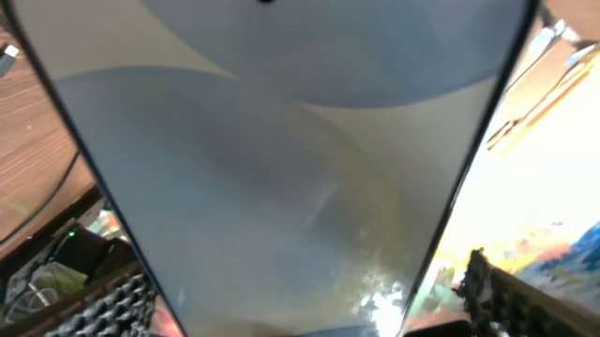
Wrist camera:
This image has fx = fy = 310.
<question>Point the gripper at the phone @ (282, 168): going by the camera picture, up or down? Format: JSON</question>
<answer>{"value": "up"}</answer>
<question>i need the depth for the phone @ (282, 168)
In m, please. Format: JSON</question>
<answer>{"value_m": 0.071}</answer>
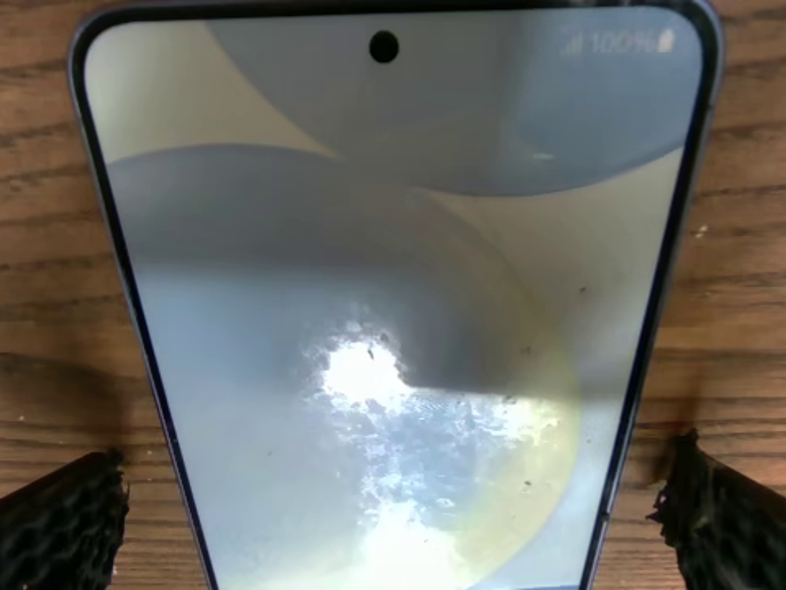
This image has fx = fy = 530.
<question>Point the gripper at the phone @ (393, 295): going by the camera picture, up or down? Format: JSON</question>
<answer>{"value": "up"}</answer>
<question>i need the depth for the phone @ (393, 295)
In m, please. Format: JSON</question>
<answer>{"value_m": 0.077}</answer>
